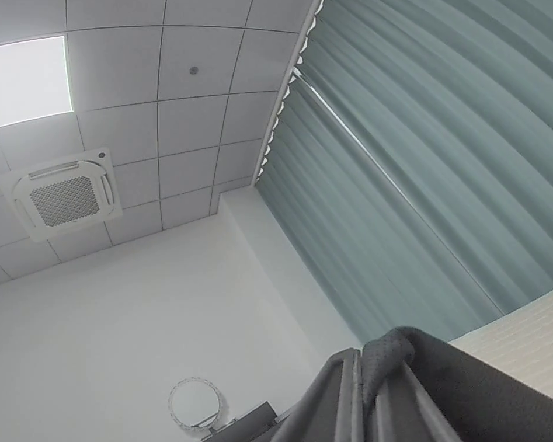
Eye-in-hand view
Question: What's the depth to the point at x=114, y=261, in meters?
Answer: 3.351 m

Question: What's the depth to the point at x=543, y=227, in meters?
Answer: 1.200 m

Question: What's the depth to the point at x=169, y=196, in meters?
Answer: 3.268 m

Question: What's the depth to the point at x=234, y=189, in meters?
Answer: 3.781 m

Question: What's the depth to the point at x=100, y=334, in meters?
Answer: 2.907 m

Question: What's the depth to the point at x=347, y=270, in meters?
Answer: 2.802 m

